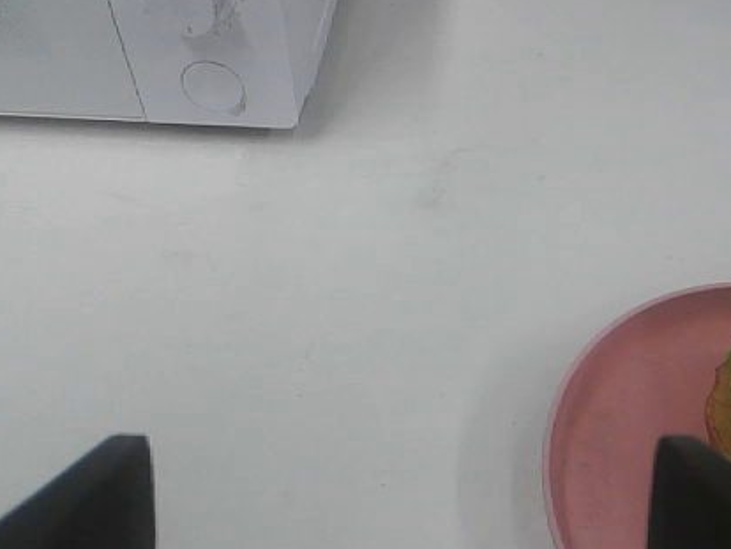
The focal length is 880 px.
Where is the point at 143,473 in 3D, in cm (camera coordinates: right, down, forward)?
(-2.9, 2.6, 11.7)

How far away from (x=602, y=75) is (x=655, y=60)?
0.039 metres

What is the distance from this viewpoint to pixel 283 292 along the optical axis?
1.529 ft

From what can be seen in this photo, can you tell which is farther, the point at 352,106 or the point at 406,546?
the point at 352,106

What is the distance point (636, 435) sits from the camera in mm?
391

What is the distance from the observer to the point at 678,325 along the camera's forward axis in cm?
41.5

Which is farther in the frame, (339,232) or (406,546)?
(339,232)

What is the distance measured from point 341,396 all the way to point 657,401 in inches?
5.78

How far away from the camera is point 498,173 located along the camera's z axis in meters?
0.515

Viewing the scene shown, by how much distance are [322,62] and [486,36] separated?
0.115 m

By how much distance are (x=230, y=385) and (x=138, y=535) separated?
0.320 meters

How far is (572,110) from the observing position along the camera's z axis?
1.805 ft

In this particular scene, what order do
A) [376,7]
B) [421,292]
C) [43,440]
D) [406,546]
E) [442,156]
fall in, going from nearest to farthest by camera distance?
1. [406,546]
2. [43,440]
3. [421,292]
4. [442,156]
5. [376,7]

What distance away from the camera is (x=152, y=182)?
0.529m

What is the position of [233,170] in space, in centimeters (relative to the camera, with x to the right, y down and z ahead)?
(-7.9, -6.3, 53.2)

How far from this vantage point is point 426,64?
590 mm

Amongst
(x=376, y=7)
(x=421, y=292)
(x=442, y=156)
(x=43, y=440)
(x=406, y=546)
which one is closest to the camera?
(x=406, y=546)

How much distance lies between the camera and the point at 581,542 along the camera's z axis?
361 millimetres

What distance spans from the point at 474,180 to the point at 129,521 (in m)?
0.424

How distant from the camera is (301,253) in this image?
48.3 centimetres

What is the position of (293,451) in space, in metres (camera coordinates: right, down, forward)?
(-0.032, 0.080, 0.403)

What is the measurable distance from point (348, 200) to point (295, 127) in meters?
0.075

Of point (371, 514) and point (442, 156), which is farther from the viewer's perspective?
point (442, 156)
